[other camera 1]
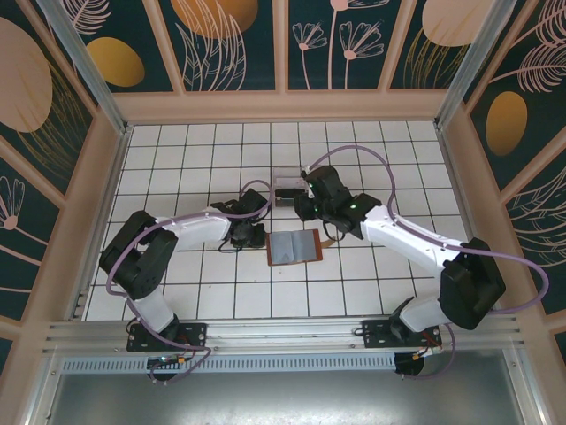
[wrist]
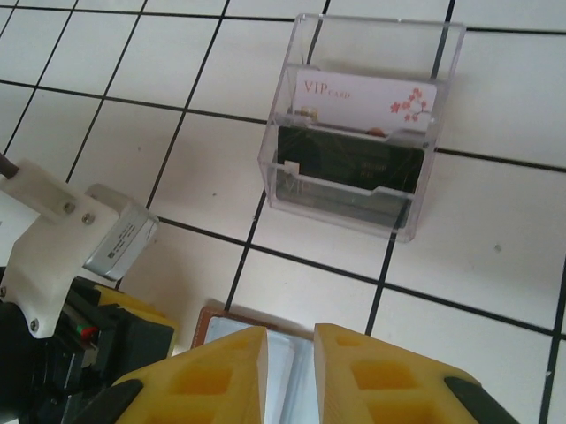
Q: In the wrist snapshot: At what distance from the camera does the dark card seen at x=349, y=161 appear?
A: 0.217 m
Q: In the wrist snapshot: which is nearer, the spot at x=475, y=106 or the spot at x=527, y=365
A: the spot at x=527, y=365
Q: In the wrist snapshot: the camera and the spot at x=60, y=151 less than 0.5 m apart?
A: yep
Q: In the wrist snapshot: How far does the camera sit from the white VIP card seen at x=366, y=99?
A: 0.212 m
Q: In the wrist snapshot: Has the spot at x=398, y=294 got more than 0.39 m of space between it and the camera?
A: nope
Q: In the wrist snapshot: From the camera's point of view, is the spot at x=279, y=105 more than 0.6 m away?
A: nope
